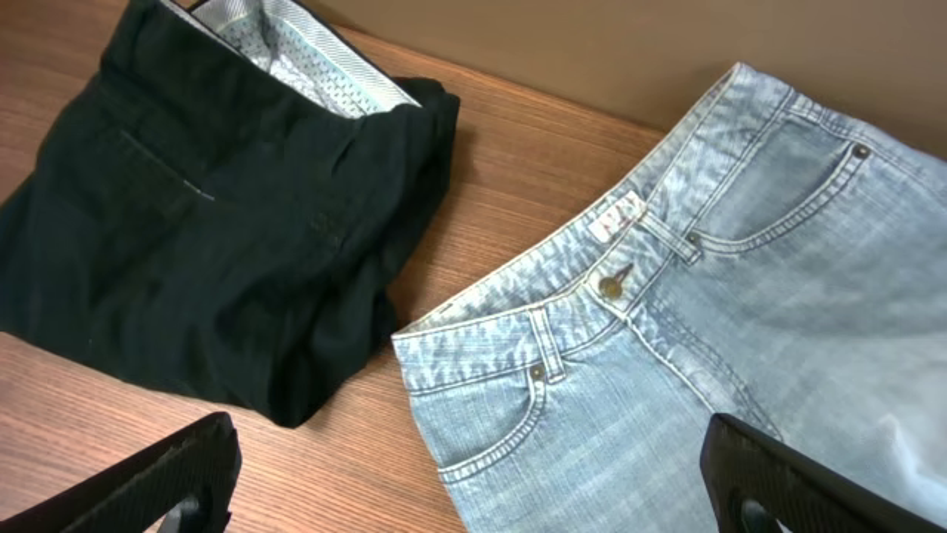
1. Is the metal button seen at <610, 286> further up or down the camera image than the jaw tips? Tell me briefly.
The metal button seen at <610, 286> is further up in the camera image.
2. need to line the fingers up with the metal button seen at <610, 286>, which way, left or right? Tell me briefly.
Right!
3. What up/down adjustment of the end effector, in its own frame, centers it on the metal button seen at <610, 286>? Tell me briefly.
Move 3.7 inches down.
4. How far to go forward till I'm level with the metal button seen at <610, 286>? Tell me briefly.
About 9.3 inches, forward only.
